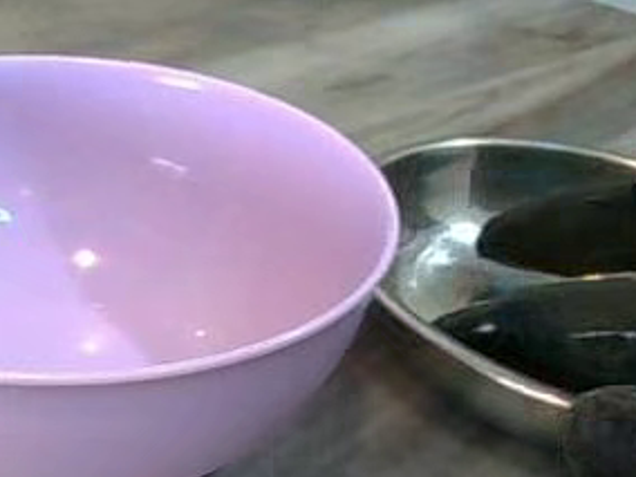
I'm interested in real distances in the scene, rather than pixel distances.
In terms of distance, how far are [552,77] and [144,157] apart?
31.7cm

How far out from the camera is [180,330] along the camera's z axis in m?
0.243

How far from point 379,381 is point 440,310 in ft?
0.136

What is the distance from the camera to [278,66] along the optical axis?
1.535 ft

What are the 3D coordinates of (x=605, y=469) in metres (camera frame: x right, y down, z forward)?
(0.029, 0.023, 0.094)

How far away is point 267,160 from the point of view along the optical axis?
242 millimetres

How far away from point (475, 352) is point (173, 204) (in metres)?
0.092

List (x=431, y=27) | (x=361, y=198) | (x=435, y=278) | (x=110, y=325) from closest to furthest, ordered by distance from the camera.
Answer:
(x=361, y=198), (x=110, y=325), (x=435, y=278), (x=431, y=27)

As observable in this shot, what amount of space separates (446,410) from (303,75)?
0.841 ft

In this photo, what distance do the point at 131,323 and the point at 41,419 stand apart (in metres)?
0.107

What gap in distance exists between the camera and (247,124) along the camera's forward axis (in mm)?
245

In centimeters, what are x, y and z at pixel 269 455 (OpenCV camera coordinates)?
(-1.2, 5.3, 21.8)

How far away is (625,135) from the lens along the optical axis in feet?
1.479

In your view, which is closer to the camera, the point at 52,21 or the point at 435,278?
the point at 435,278

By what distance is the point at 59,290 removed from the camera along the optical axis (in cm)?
24.7

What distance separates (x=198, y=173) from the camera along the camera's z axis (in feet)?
0.820

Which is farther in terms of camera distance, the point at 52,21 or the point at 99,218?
the point at 52,21

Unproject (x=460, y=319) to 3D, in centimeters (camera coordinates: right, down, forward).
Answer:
(3.9, 2.2, 25.5)

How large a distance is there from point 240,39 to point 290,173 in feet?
0.914

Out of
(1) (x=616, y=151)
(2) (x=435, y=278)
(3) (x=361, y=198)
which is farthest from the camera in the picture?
(1) (x=616, y=151)

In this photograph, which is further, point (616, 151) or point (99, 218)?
point (616, 151)

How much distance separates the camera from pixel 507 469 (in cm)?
22.7

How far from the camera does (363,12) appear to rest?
22.58 inches
